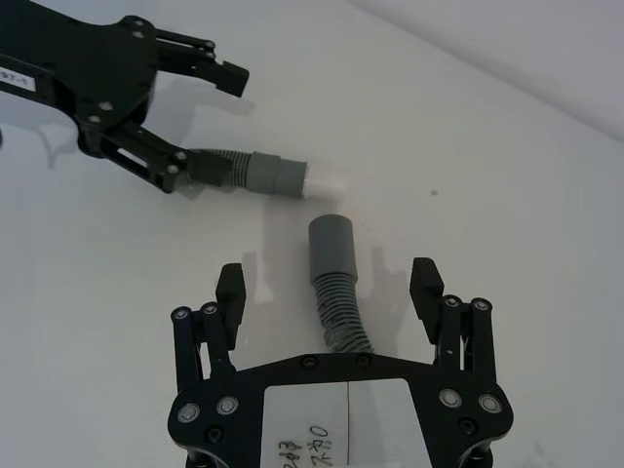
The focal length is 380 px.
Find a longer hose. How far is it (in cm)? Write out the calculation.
Pixel: (338, 312)
Edge pixels: (314, 289), (356, 282)
Size in the image = √((356 − 314)² + (289 − 282)²) = 43 px
Physical size ≈ 2.2 cm
Depth = focal length × physical size / size in the image = 380 × 2.2 / 43 = 19.4 cm
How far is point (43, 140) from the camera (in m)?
0.254
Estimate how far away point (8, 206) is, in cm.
23.0
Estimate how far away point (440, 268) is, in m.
0.224
